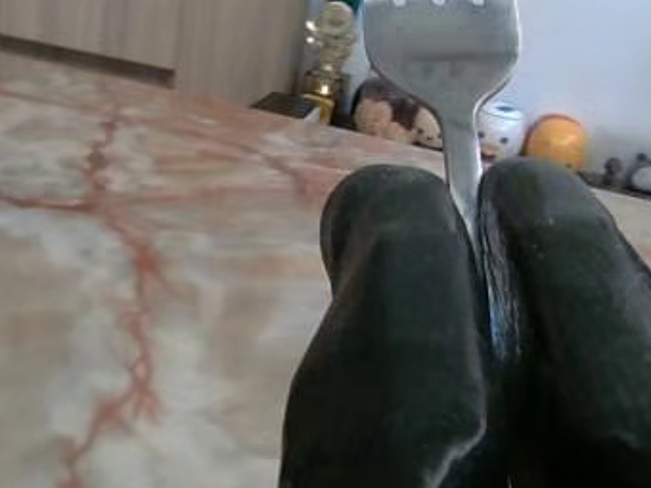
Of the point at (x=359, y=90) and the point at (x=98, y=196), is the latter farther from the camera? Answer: No.
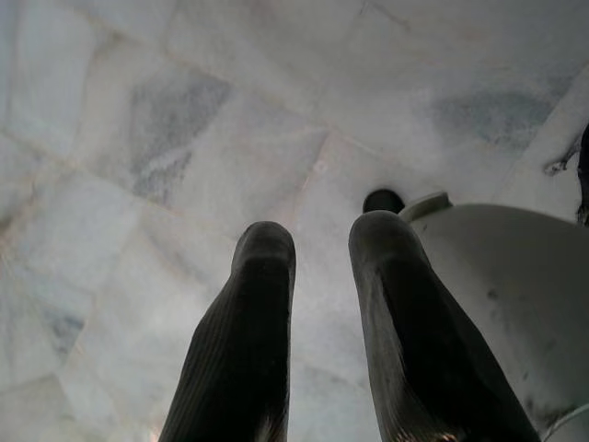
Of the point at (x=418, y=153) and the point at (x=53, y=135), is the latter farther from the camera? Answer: Yes.
